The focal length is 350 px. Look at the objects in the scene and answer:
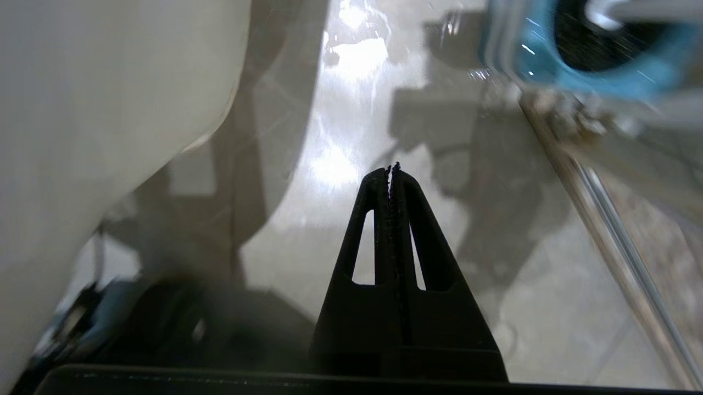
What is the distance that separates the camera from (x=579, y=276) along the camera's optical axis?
0.478 m

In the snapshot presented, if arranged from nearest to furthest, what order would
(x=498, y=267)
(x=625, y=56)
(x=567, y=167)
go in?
(x=625, y=56) → (x=567, y=167) → (x=498, y=267)

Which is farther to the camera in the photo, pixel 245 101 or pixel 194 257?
pixel 194 257

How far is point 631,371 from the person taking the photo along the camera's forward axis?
0.524 m

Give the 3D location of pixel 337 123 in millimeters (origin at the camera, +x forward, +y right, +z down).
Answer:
(427, -15, -87)

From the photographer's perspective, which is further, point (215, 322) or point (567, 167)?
point (215, 322)

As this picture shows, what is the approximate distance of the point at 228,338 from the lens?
0.528 metres

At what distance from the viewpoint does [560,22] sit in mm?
223

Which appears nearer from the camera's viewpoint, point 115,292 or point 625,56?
point 625,56

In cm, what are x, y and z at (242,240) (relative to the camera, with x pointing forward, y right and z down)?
(52.4, -15.9, 6.7)

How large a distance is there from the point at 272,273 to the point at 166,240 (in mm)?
169

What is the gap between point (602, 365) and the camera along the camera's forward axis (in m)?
0.529

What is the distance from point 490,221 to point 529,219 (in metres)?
0.047

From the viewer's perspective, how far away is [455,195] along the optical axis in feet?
1.481

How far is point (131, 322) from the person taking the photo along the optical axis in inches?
17.76

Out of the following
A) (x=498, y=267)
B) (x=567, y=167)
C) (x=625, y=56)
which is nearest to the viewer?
(x=625, y=56)

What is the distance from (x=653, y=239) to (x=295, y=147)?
435 mm

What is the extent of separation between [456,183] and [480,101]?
0.103 m

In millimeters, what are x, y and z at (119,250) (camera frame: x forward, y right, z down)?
(564, -368, 90)

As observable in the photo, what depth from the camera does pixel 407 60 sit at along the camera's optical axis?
0.389m

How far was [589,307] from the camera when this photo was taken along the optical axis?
495 millimetres

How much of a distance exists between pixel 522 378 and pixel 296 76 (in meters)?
0.568

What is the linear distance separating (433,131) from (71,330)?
482 mm
